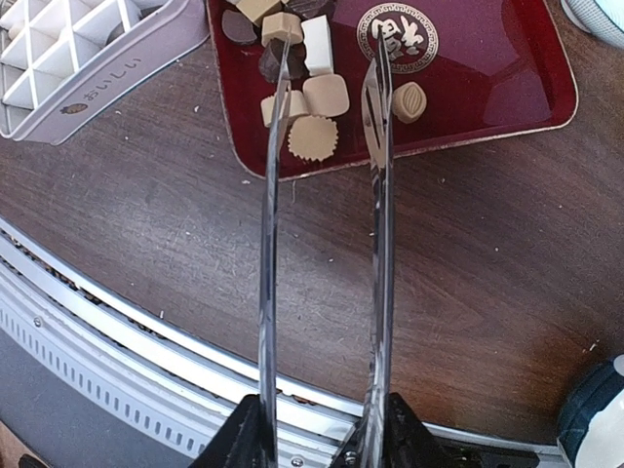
To turn away from the red tray seen at [497, 80], should the wrist camera pan right or left?
=> left
Want the red tray seen at [497, 80] closer to the image centre? Push it from which side, left or right?
=> right
